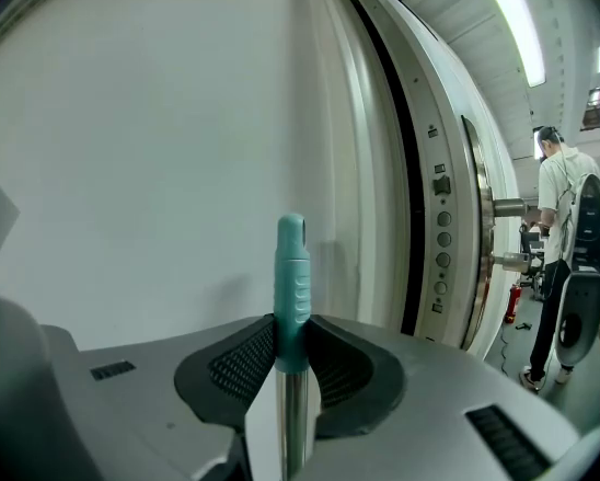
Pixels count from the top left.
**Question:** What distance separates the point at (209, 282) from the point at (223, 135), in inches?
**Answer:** approximately 5.0 inches

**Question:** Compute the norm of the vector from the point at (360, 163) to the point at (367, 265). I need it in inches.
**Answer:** approximately 3.6 inches

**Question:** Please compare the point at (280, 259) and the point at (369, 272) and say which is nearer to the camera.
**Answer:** the point at (280, 259)

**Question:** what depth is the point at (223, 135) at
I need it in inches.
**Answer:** approximately 4.7 inches

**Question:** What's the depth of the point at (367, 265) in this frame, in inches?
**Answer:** approximately 5.6 inches

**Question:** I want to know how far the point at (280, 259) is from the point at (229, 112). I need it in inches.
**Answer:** approximately 5.5 inches

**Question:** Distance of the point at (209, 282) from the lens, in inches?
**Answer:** approximately 4.9 inches

